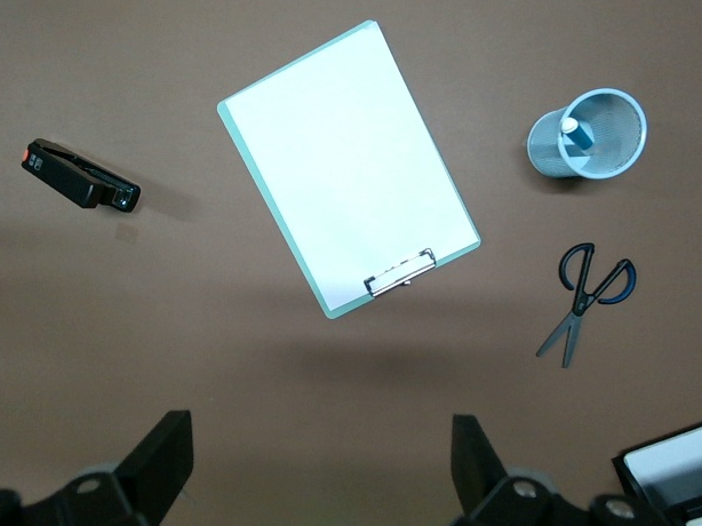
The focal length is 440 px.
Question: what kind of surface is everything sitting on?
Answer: it's all on a plain, smooth brown surface.

Question: How distant is the blue marker seen at (576, 140) from the spot at pixel (12, 253)? (Unit: mm)
Answer: Best guess: 730 mm.

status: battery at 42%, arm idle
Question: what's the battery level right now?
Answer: the battery is at 42%.

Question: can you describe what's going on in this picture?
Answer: it's a view looking down at a brown surface with some office supplies spread out on it. a clipboard with blank white paper is near the middle, with a black stapler on the left and a mesh cup and scissors on the right. dark gripper fingers poke in at the bottom, and part of a black and white object shows in the lower right corner.

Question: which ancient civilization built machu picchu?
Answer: the inca

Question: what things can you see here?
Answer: i can see a stapler, a clipboard with white paper, a mesh cup with a marker-like item in it, a pair of scissors, part of a black and white object, and the gripper's fingers.

Question: Report the depth value at the blue marker seen at (576, 140). (Unit: mm)
Answer: Depth: 506 mm.

Question: Please report the distance between the lens and the spot at pixel (664, 87). (Unit: mm)
Answer: Maybe 523 mm.

Question: Can you tell how far the spot at pixel (638, 23) is from the camera? (Unit: mm)
Answer: The spot at pixel (638, 23) sits about 516 mm away.

